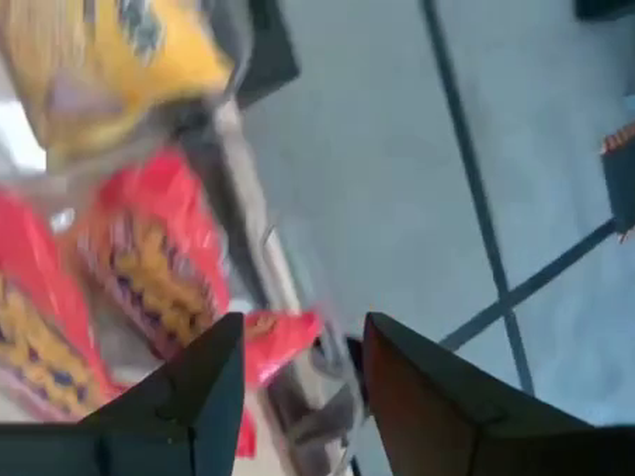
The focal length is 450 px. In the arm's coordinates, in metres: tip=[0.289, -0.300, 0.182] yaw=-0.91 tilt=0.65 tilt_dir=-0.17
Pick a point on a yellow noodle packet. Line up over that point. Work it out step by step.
Yellow noodle packet: at (108, 56)
Spot straight below the gripper: (178, 310)
Offset right in the picture: about -0.031 m
Offset up in the picture: about 0.104 m
Picture right, in the arm's axes = (cos(yaw), sin(yaw)) = (cos(-0.91), sin(-0.91)) = (0.614, -0.790)
Picture up, in the arm's axes = (-sin(yaw), cos(yaw)) = (0.790, 0.614)
Move = offset right * picture right + offset up * picture up = -0.031 * (0.614, -0.790) + 0.104 * (0.790, 0.614) = (0.063, 0.088) m
New position = tip + move = (0.289, -0.300) + (0.063, 0.088) = (0.352, -0.212) m
Distance to move = sqrt(0.063^2 + 0.088^2) = 0.108 m
Already lined up (within 0.02 m)? 0.108 >= 0.02, so no
